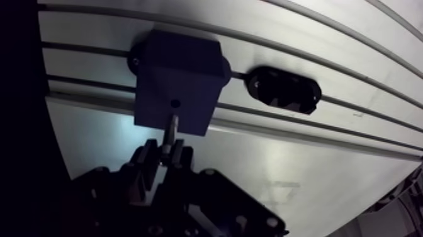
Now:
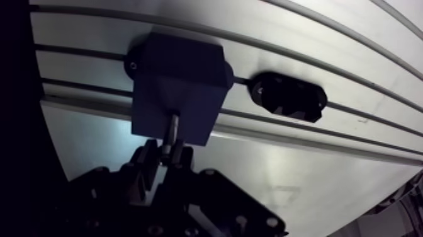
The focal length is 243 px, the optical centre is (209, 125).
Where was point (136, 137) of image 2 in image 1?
[138, 132]
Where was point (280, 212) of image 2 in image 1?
[279, 210]
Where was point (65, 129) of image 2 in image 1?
[69, 125]
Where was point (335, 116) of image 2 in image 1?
[331, 110]
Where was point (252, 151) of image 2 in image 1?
[250, 145]
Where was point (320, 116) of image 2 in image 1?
[315, 108]
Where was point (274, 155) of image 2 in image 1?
[272, 149]
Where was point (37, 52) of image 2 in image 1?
[44, 49]
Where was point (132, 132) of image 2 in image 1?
[135, 123]
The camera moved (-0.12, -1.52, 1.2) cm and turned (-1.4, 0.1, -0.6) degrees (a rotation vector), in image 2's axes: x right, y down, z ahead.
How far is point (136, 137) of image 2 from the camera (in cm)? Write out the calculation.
Same point in image 1: (138, 132)
Lens distortion: small
Without the rotation = (138, 132) rotated by (1.4, -0.1, 0.6) degrees = (138, 125)
Parallax in y = 125 - 137 = -12 px
Pixels from centre = 125 - 125 = 0 px
Depth = (focal length × move down - pixels from centre × move ahead) / parallax = (243 × (-1.52) - 0 × 1.2) / (-12) = (-369.36 - 0) / (-12) = -369.36 / (-12) = 30.8 cm
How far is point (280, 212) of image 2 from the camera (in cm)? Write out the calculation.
Same point in image 1: (279, 210)
Lens distortion: too large to triangulate
Depth ≈ 52.0 cm
